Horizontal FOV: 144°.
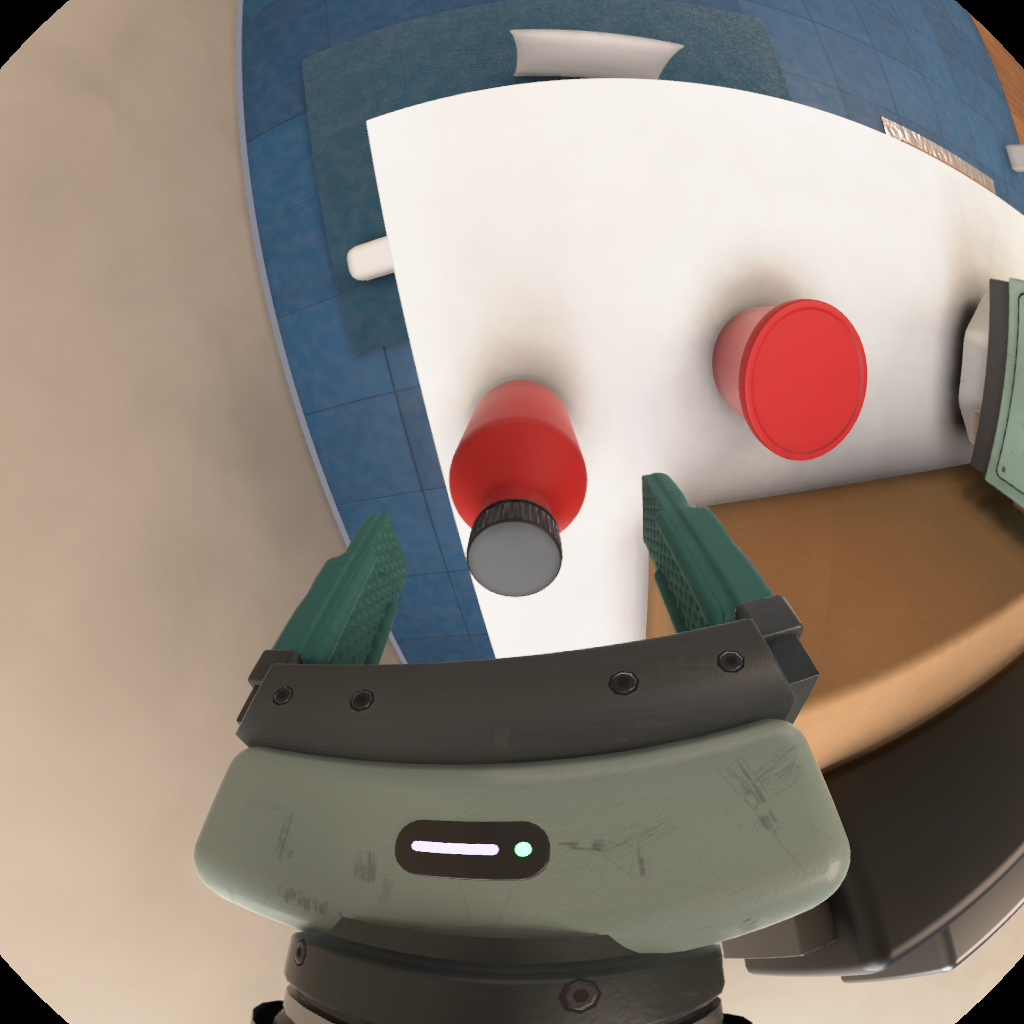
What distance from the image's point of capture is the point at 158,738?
436mm

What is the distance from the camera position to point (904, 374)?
0.856ft

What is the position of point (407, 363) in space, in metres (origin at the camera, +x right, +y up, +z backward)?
(-0.273, 0.388, -0.995)

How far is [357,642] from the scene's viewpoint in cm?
11.0

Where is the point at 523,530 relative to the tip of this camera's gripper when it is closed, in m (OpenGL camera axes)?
(0.002, -0.002, 0.002)

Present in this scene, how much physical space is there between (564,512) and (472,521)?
47 mm

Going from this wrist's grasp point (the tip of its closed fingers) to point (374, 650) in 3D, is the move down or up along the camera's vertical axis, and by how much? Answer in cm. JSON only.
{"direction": "down", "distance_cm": 3.8}

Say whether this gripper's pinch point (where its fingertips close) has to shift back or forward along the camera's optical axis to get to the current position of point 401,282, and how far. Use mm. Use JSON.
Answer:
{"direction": "forward", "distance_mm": 109}

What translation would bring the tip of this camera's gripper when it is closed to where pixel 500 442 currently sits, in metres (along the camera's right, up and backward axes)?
(-0.008, 0.039, -0.040)

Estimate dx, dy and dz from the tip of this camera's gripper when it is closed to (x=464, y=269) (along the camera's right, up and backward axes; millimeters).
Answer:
(-36, 180, -105)

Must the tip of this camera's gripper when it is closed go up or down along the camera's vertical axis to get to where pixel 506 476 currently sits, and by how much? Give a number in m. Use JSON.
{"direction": "up", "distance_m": 0.021}

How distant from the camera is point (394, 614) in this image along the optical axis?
0.444ft

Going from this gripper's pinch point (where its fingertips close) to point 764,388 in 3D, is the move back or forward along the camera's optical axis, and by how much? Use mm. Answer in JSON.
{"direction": "forward", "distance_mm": 66}

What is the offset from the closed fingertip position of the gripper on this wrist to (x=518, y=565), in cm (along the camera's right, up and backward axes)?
(0.0, -1.6, -0.6)

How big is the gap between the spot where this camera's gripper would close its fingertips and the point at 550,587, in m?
0.252

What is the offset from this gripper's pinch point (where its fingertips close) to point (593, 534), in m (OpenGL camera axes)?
(0.071, -0.015, -0.209)

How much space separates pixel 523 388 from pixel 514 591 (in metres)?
0.152

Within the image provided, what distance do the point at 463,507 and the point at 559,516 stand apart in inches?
1.94

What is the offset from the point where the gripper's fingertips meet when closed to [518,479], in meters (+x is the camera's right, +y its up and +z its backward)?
(0.001, 0.020, -0.030)

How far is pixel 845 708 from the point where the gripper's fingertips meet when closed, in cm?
21.3
